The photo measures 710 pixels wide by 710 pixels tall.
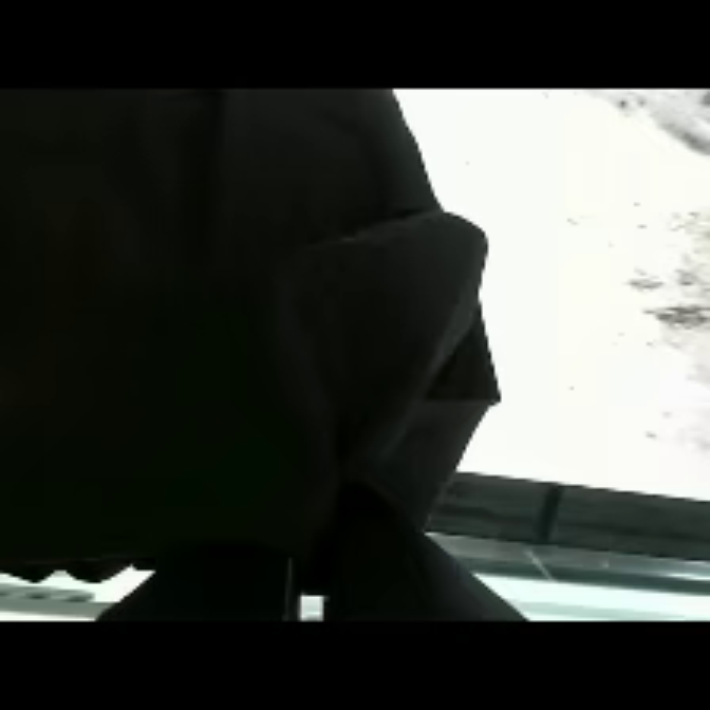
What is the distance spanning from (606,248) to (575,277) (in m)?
0.03

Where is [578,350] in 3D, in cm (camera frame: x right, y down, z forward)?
(16.6, -2.7, 44.6)

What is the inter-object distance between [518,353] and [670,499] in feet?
0.48

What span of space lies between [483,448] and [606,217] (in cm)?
15.6

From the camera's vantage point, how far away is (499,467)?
1.504 ft

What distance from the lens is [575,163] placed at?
1.379 feet

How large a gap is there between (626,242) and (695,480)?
0.16m

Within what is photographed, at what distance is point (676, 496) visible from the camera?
475 millimetres

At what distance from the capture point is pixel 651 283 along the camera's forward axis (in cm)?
44.0

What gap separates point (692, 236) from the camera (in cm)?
43.6

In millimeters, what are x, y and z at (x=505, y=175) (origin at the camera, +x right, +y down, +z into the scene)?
(114, -125, 418)

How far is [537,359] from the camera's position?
0.44 metres

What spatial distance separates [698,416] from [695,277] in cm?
8.9

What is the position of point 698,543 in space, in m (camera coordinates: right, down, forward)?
(0.259, 0.100, 0.484)

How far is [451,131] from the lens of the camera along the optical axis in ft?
1.34

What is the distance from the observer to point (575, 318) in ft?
1.45

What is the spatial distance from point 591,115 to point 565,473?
0.706ft

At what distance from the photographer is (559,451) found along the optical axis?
0.46 m
